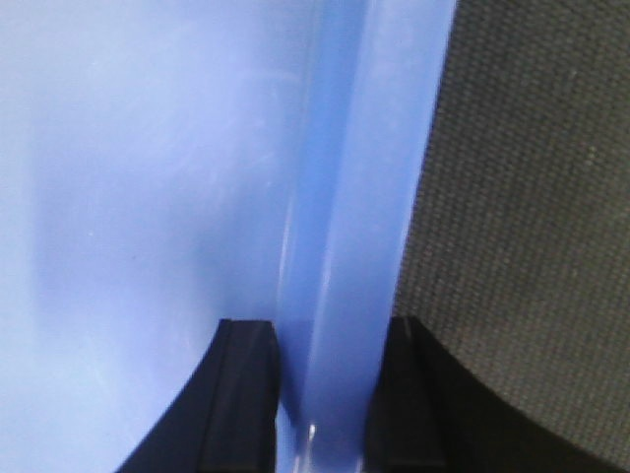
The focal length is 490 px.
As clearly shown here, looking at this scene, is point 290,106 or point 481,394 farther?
point 290,106

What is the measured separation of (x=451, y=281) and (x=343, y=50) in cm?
6.1

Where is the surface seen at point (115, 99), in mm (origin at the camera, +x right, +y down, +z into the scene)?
(-43, -26, 106)

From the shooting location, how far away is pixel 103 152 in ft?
0.36

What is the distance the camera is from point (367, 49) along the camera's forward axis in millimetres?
77

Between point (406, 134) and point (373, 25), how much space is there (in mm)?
18

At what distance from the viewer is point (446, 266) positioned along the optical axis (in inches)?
4.70

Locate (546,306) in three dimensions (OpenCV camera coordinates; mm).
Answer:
(57, 22, 121)

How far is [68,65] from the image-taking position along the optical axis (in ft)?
0.34

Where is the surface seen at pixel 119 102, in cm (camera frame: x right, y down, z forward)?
(-4.2, -2.5, 10.6)

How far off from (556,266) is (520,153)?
0.03 m

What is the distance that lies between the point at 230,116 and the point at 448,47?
0.05 metres

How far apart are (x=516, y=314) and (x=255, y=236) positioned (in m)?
0.07

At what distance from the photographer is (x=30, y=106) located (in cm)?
10.5

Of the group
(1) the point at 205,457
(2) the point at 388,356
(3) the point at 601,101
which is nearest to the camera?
(1) the point at 205,457

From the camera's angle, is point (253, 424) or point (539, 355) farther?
point (539, 355)

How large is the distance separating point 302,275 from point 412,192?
30mm

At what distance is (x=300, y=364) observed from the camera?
94 mm

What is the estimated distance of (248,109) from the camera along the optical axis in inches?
4.24

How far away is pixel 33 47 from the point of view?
0.10m

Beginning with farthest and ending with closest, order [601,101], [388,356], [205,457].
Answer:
1. [601,101]
2. [388,356]
3. [205,457]

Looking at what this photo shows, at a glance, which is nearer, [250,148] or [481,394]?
[481,394]

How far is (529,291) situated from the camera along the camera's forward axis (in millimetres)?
121
